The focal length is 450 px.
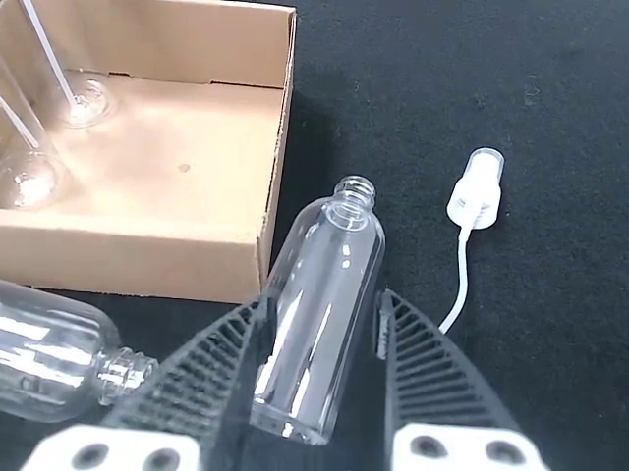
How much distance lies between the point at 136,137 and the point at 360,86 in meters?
0.140

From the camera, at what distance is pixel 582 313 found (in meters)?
0.201

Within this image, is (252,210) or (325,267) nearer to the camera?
(325,267)

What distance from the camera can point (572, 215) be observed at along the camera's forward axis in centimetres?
23.2

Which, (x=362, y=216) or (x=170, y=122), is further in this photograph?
(x=170, y=122)

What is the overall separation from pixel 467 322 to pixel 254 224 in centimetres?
10.9

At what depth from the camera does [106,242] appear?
0.499ft

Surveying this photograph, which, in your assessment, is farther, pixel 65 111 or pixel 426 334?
pixel 65 111

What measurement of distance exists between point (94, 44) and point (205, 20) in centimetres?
6.9

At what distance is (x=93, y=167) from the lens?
0.781 feet

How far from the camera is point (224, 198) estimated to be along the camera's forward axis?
0.750 feet

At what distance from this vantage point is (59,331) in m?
0.147

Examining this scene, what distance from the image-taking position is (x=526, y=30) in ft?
1.071

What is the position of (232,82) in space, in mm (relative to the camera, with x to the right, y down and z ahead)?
(-47, -90, 271)

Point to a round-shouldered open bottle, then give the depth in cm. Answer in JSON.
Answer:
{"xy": [324, 266], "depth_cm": 17.2}

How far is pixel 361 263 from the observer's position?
0.174 meters

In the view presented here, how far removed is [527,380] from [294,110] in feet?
0.619

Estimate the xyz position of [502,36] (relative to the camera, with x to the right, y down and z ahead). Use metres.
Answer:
(0.138, -0.139, 0.321)
